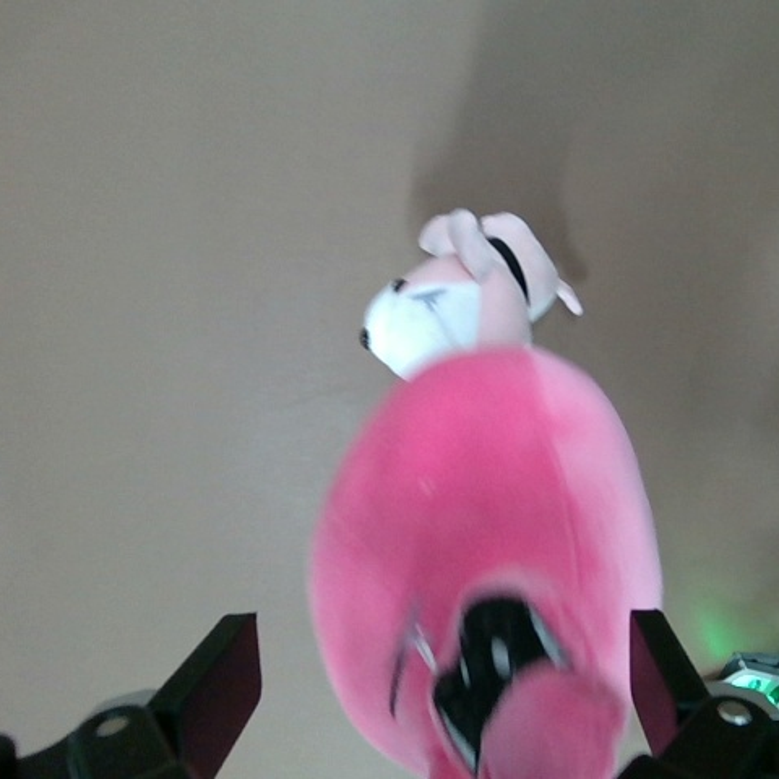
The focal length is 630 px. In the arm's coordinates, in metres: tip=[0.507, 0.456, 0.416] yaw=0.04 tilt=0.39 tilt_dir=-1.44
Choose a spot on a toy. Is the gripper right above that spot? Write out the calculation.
Toy: at (487, 283)
Going straight down, the gripper lands at: (445, 509)
Offset right in the image ≈ 0.027 m
Offset up in the image ≈ -0.002 m
Image right, in the arm's axes = (cos(yaw), sin(yaw)) = (cos(0.04), sin(0.04)) = (0.999, 0.040)
Image up, in the arm's axes = (-sin(yaw), cos(yaw)) = (-0.040, 0.999)
Move = offset right · image right + offset up · image up = 0.027 · (0.999, 0.040) + (-0.002) · (-0.040, 0.999) = (0.027, -0.001) m
New position = tip + move = (0.507, 0.456) + (0.027, -0.001) = (0.534, 0.455) m
Length of the move = √(0.027² + (-0.001)²) = 0.027 m
Lined up (within 0.02 m)? 0.027 ≥ 0.02, so no
